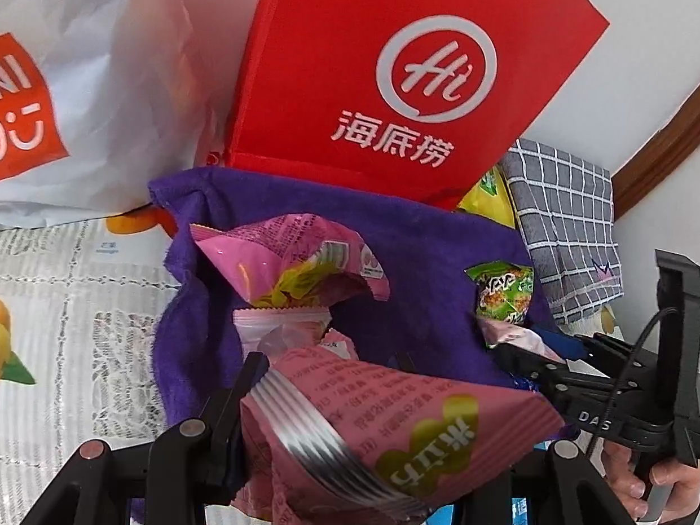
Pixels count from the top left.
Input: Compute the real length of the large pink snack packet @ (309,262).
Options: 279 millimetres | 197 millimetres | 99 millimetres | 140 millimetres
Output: 99 millimetres
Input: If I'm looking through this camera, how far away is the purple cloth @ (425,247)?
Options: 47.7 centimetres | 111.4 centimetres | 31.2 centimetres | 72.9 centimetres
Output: 31.2 centimetres
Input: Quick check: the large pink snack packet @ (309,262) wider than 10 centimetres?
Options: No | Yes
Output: No
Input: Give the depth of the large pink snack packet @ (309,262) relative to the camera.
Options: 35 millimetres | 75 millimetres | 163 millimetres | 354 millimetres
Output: 163 millimetres
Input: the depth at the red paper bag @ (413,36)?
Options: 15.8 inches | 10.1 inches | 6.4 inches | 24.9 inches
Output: 6.4 inches
